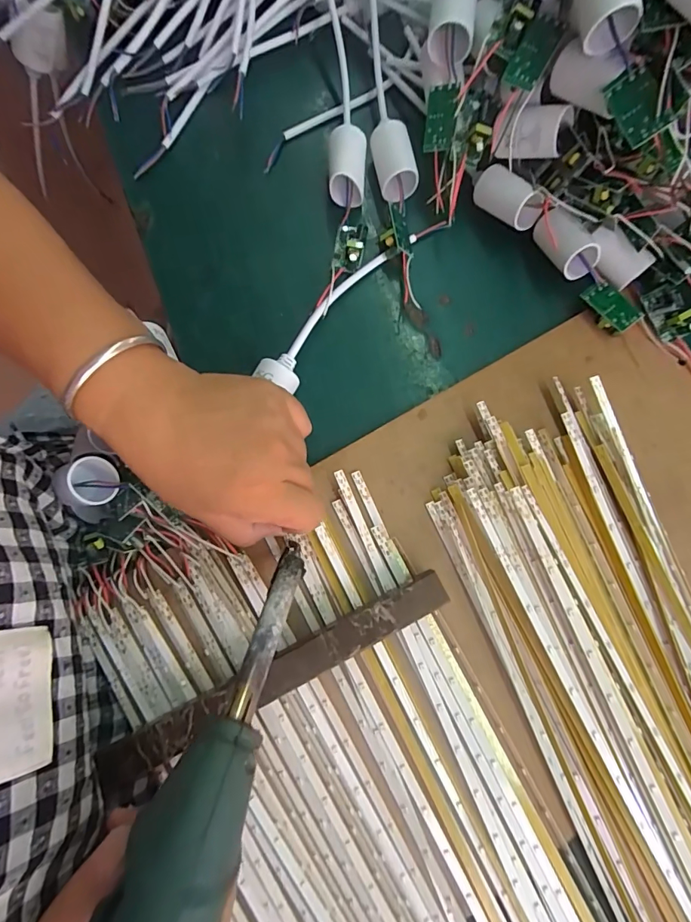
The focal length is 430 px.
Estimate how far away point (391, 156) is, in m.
0.297
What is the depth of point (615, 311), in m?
0.293
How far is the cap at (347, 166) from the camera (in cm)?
30.9
